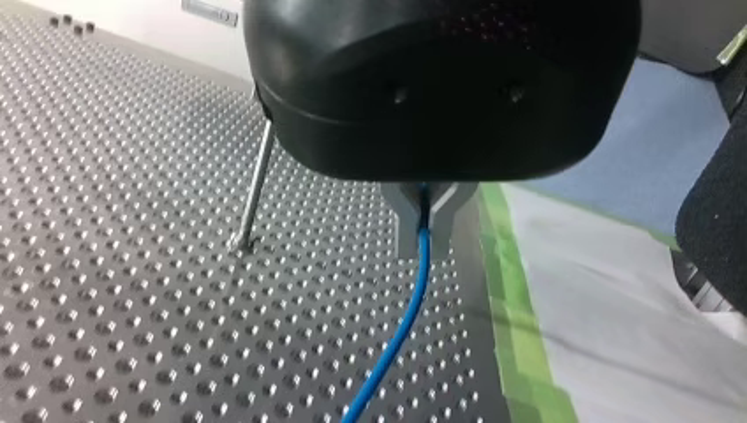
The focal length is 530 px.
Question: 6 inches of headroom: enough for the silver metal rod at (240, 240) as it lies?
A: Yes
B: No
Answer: A

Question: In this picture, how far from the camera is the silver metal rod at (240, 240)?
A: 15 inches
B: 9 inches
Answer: A

